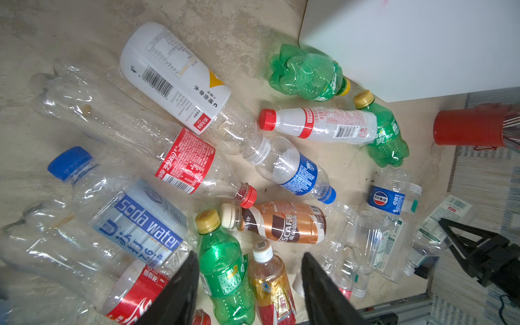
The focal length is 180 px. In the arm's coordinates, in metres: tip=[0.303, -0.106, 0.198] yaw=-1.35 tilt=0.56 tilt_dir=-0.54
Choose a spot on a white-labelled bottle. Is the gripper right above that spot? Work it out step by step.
White-labelled bottle: at (322, 124)
Spot straight below the gripper: (202, 195)
Gap right in the image ~ 0.179 m
Gap up in the image ~ 0.084 m
Image right, in the arm's axes = (cos(yaw), sin(yaw)) = (cos(-1.35), sin(-1.35)) = (0.219, -0.976)
Image up, in the arm's axes = (-sin(yaw), cos(yaw)) = (0.976, 0.219)
Move = gap right * image right + gap up * image up = 0.179 * (0.219, -0.976) + 0.084 * (0.976, 0.219) = (0.121, -0.156) m
Goal = tip + move = (0.303, -0.106) + (0.121, -0.156) = (0.424, -0.262) m
Length of the move = sqrt(0.121**2 + (-0.156)**2) = 0.197 m
Lined up (within 0.02 m)? 0.197 >= 0.02, so no
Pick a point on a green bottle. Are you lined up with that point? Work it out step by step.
Green bottle: at (389, 151)
Spot straight below the gripper: (202, 195)
Gap right in the image ~ 0.351 m
Gap up in the image ~ 0.041 m
Image right, in the arm's axes = (cos(yaw), sin(yaw)) = (cos(-1.35), sin(-1.35)) = (0.219, -0.976)
Image up, in the arm's axes = (-sin(yaw), cos(yaw)) = (0.976, 0.219)
Move = gap right * image right + gap up * image up = 0.351 * (0.219, -0.976) + 0.041 * (0.976, 0.219) = (0.117, -0.334) m
Goal = tip + move = (0.303, -0.106) + (0.117, -0.334) = (0.420, -0.440) m
Length of the move = sqrt(0.117**2 + (-0.334)**2) = 0.354 m
Lined up (within 0.02 m)? 0.354 >= 0.02, so no
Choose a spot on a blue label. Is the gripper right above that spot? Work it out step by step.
Blue label: at (300, 184)
Spot straight below the gripper: (202, 195)
Gap right in the image ~ 0.139 m
Gap up in the image ~ 0.002 m
Image right, in the arm's axes = (cos(yaw), sin(yaw)) = (cos(-1.35), sin(-1.35)) = (0.219, -0.976)
Image up, in the arm's axes = (-sin(yaw), cos(yaw)) = (0.976, 0.219)
Move = gap right * image right + gap up * image up = 0.139 * (0.219, -0.976) + 0.002 * (0.976, 0.219) = (0.032, -0.135) m
Goal = tip + move = (0.303, -0.106) + (0.032, -0.135) = (0.335, -0.241) m
Length of the move = sqrt(0.032**2 + (-0.135)**2) = 0.139 m
Lined up (within 0.02 m)? 0.139 >= 0.02, so no
